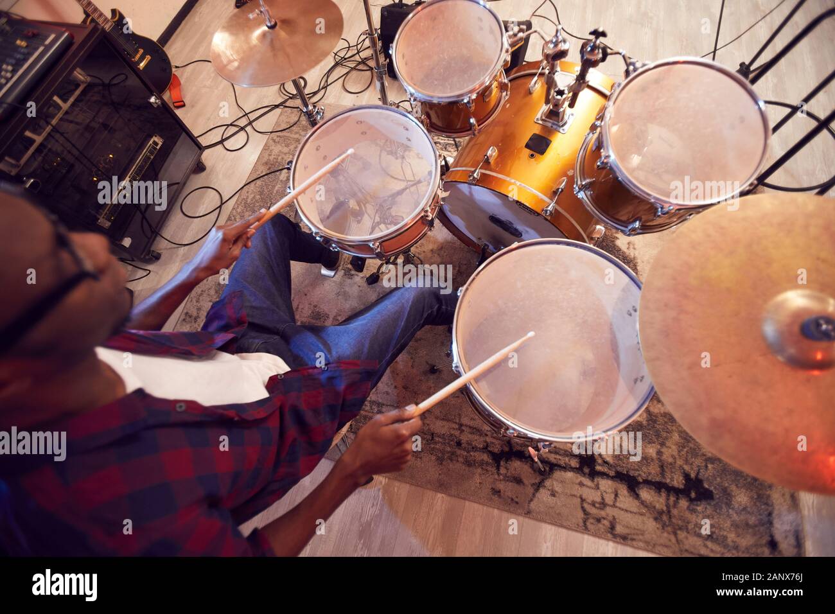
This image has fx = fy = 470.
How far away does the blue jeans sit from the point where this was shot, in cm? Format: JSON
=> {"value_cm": 108.2}
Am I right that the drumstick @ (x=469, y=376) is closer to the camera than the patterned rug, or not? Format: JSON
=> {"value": true}
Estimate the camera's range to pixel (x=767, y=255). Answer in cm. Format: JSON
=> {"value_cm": 72.4}
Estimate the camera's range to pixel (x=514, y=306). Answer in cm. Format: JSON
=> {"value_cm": 102.9}
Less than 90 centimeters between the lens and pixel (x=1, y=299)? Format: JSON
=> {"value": true}
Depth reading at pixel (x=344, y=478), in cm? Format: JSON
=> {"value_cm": 87.2}
